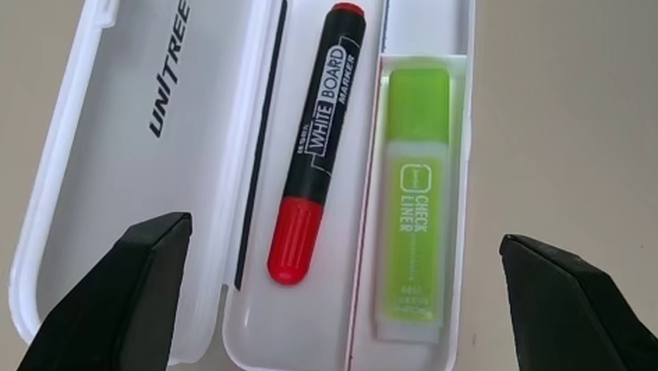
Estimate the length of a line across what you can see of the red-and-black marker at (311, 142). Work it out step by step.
Real span ≈ 1.6 cm
Opposite edges: (298, 139), (336, 148)
Span in pixels = √((336 − 298)² + (148 − 139)²) = 39 px
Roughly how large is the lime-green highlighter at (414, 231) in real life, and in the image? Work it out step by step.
Real span ≈ 11.2 cm
Opposite edges: (409, 340), (422, 69)
Span in pixels = √((422 − 409)² + (340 − 69)²) = 271 px
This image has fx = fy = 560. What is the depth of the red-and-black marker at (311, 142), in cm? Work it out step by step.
Distance from the camera = focal length × real span ÷ span in pixels = 560 × 1.6 ÷ 39 = 23.0 cm
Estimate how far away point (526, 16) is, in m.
0.241
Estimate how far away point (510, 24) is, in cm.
24.1
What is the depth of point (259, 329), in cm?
21.6
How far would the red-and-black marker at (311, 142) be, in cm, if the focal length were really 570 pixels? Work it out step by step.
Distance from the camera = focal length × real span ÷ span in pixels = 570 × 1.6 ÷ 39 = 23.4 cm
